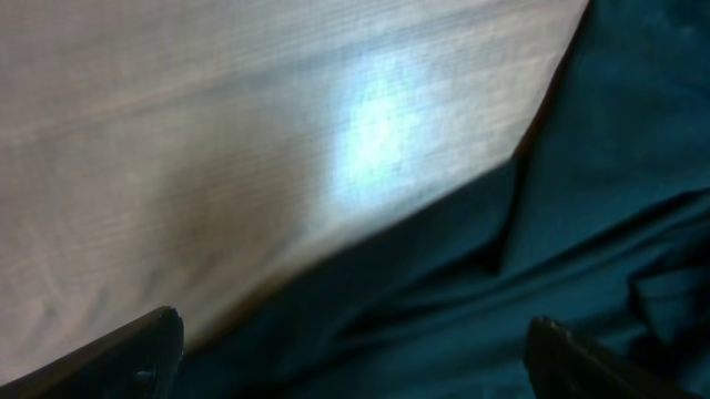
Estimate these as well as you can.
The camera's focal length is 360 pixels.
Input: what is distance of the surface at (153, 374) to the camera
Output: ~8.3 centimeters
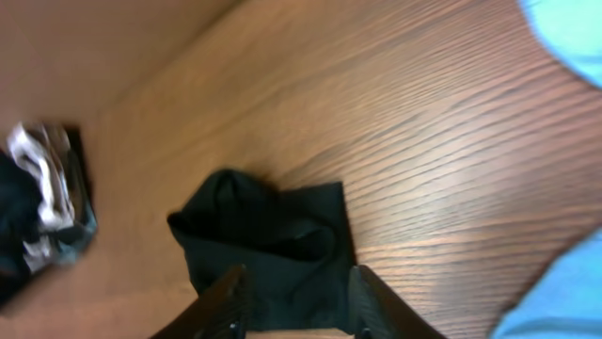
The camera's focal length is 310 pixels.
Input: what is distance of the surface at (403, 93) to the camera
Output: ~32.3 centimeters
